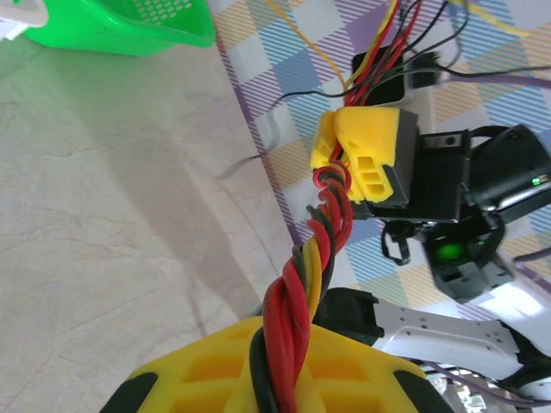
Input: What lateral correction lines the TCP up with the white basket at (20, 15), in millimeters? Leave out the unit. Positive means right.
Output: -154
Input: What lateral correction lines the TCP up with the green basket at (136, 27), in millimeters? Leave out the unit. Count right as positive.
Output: -115
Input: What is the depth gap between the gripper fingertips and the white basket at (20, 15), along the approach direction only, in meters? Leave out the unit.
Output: 0.169
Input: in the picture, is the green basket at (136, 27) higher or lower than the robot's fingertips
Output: higher
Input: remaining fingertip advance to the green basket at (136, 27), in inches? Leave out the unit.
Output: 10.2
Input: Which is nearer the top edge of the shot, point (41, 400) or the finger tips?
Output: the finger tips
